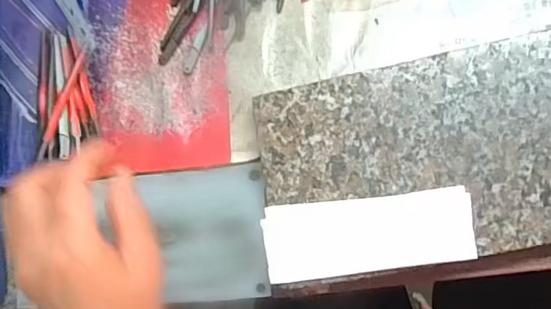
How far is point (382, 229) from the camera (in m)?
0.29
